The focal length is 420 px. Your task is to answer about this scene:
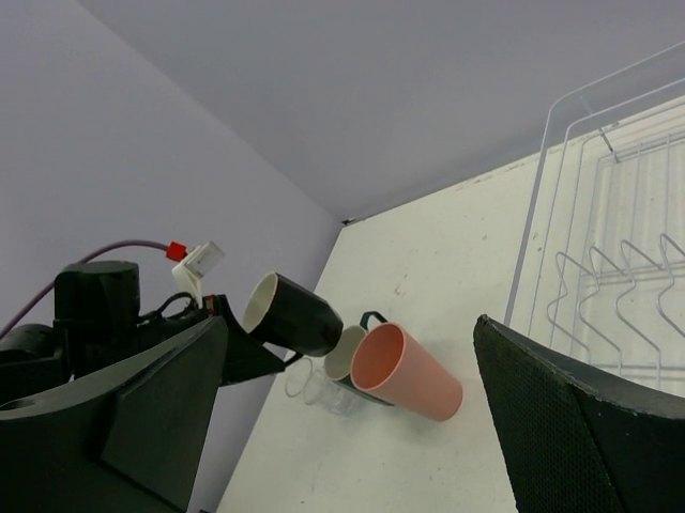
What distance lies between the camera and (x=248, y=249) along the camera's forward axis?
3.169ft

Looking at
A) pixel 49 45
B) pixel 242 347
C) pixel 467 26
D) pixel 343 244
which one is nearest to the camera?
pixel 242 347

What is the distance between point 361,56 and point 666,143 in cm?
45.9

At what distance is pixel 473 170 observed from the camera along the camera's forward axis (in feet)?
2.675

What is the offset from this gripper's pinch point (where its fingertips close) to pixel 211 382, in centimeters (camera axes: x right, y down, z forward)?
(-4.2, 1.9, -1.9)

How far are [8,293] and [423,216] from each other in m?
0.737

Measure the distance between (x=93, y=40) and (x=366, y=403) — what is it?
2.847ft

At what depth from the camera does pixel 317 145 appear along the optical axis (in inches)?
36.32

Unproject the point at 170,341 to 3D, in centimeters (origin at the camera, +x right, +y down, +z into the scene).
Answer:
(-4.9, 2.1, 11.4)

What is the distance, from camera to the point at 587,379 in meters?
0.090

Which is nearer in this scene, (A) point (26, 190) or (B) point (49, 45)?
(A) point (26, 190)

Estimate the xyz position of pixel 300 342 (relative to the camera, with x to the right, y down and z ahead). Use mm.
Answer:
(-61, 95, 506)

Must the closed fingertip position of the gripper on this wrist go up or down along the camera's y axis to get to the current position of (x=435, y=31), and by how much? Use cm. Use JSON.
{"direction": "up", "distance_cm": 36.0}

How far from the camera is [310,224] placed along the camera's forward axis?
3.571 feet

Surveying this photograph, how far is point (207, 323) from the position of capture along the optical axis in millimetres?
131

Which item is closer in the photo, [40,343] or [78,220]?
[40,343]

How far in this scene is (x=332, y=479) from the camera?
0.609 m

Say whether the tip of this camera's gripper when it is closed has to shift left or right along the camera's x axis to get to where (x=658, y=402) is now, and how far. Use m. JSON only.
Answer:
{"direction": "right", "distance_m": 0.058}

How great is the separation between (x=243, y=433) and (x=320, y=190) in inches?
23.10

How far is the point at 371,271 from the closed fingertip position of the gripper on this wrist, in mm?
715

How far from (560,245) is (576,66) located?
259 millimetres

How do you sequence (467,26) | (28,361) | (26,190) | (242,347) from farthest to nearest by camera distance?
1. (26,190)
2. (467,26)
3. (242,347)
4. (28,361)

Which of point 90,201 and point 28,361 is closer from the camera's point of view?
point 28,361

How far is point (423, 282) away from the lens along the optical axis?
71.7 centimetres

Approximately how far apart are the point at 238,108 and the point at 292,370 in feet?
1.883

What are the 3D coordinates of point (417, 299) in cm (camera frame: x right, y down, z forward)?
(11.1, 6.1, 70.2)

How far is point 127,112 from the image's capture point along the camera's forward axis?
0.845 meters
